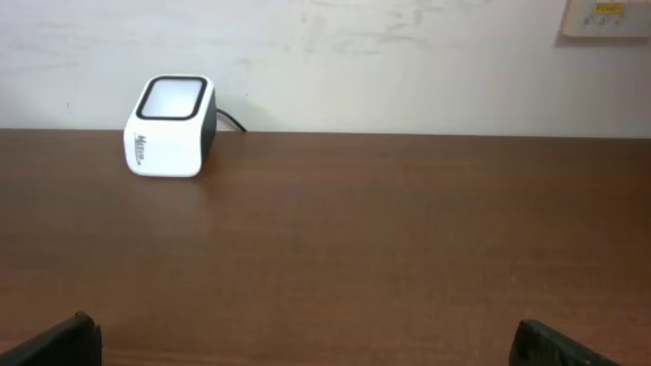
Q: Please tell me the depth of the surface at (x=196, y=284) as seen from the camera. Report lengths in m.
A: It's about 0.347 m away.
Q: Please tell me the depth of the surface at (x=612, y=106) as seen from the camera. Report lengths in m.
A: It's about 0.632 m away.
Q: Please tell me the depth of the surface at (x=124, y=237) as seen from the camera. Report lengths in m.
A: It's about 0.398 m away.
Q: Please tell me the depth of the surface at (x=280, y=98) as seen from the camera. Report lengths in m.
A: It's about 0.611 m away.
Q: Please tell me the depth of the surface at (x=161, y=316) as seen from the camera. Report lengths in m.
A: It's about 0.315 m away.
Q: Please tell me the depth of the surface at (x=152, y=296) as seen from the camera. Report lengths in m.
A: It's about 0.333 m away.
